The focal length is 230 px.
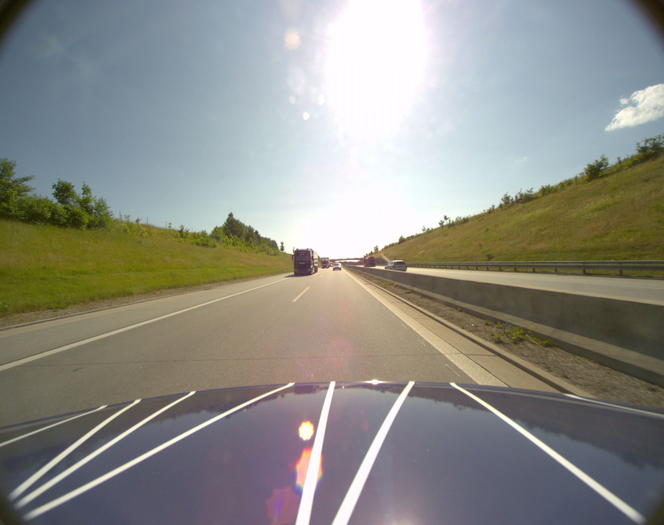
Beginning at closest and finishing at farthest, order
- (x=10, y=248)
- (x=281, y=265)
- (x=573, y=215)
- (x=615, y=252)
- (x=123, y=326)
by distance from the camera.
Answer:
1. (x=123, y=326)
2. (x=10, y=248)
3. (x=615, y=252)
4. (x=573, y=215)
5. (x=281, y=265)

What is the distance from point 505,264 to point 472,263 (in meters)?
9.65

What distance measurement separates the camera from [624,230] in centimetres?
1825

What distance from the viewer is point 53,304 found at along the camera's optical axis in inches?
367

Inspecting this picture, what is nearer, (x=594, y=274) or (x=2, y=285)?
(x=2, y=285)

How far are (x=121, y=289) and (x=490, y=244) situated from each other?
42163mm

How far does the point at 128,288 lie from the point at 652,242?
1286 inches

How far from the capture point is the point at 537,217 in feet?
116

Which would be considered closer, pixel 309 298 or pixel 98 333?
pixel 98 333

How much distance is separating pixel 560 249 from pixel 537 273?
5371 millimetres

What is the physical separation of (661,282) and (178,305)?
77.1ft

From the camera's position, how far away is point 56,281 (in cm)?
1103

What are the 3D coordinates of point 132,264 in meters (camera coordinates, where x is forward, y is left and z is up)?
(16.83, 14.53, 0.02)

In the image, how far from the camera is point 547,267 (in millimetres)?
18332

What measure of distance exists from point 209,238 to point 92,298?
109ft

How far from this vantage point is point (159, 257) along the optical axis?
2156 centimetres

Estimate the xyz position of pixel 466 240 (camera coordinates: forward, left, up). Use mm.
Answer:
(46748, -26785, 4834)

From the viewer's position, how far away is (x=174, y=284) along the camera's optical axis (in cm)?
1655

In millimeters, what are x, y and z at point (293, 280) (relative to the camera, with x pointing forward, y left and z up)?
(23305, 3938, -1555)

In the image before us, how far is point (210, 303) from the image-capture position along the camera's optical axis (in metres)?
10.5

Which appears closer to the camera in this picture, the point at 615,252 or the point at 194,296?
the point at 194,296

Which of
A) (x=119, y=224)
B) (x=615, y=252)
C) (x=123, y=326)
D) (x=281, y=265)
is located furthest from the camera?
(x=281, y=265)

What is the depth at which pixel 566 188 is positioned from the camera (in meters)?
43.9
